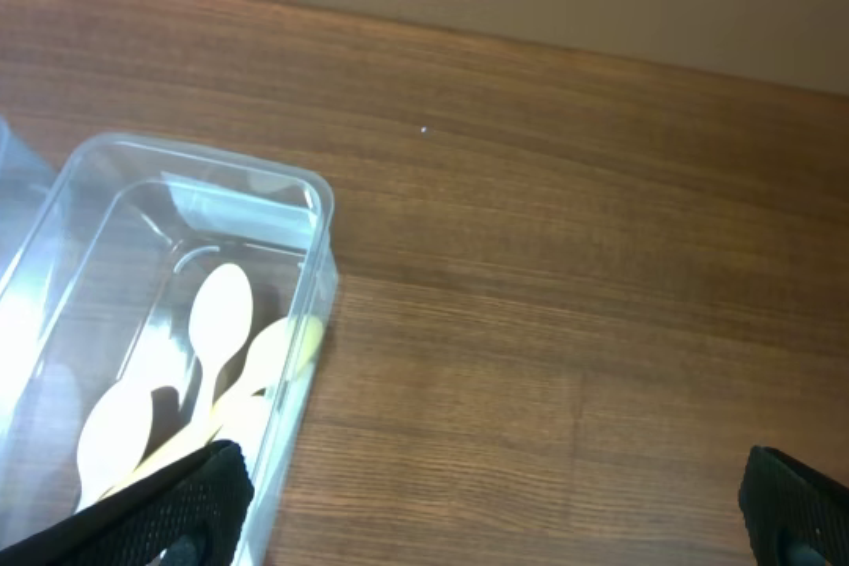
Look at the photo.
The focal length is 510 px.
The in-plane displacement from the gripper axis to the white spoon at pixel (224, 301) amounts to 16.9 centimetres left and 7.1 centimetres down.
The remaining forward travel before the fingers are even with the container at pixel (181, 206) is 22.9 centimetres.
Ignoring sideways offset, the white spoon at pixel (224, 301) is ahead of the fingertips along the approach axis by 20.9 centimetres.
